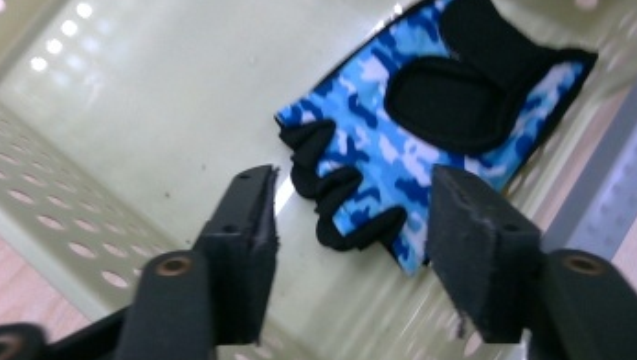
Could you estimate how much farther point (300, 346) is from the camera than point (24, 243) (m)? -> 0.058
I'm checking: point (44, 111) further than 0.5 m from the camera? (yes/no) -> No.
Tell me the distance from the viewpoint to point (90, 129). Use m. -> 0.210
camera to point (316, 329) distance pls
Use m. -> 0.174
